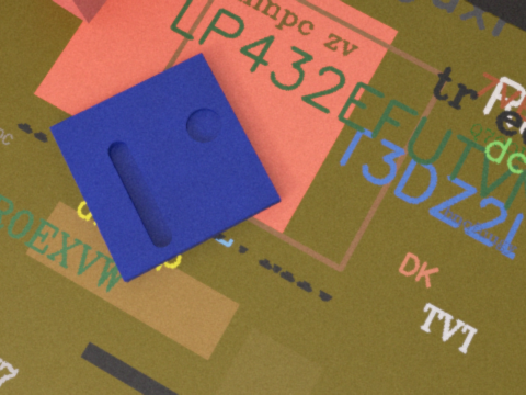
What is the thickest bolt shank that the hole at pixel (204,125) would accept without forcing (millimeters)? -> 22
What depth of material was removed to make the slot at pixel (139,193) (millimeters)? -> 6
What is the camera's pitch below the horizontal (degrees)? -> 78
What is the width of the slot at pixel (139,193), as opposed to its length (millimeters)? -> 13
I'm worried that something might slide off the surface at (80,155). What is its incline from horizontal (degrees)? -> 0
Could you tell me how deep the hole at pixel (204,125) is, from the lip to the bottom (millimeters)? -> 4
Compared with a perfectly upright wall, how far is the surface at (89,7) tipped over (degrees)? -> 0
